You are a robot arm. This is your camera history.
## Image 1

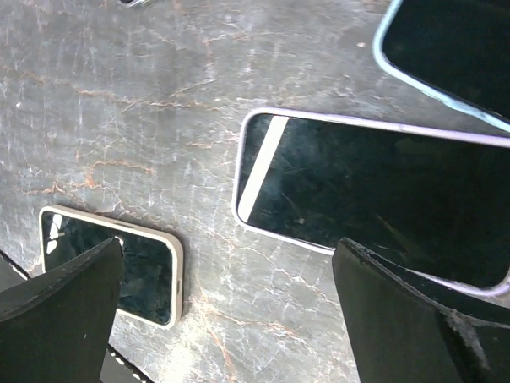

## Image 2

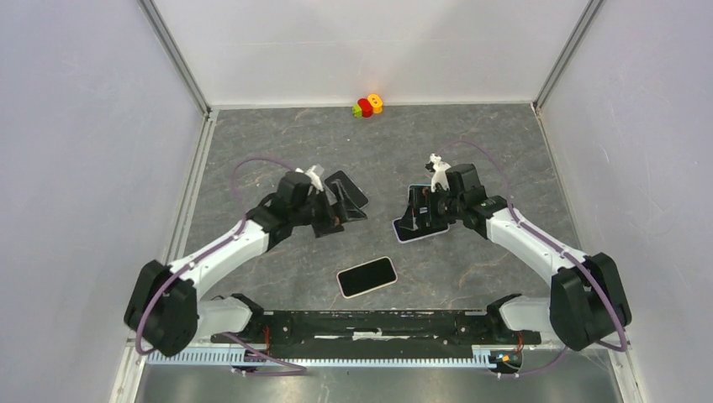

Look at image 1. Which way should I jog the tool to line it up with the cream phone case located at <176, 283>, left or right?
left
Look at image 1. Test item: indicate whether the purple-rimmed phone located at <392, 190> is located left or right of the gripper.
right
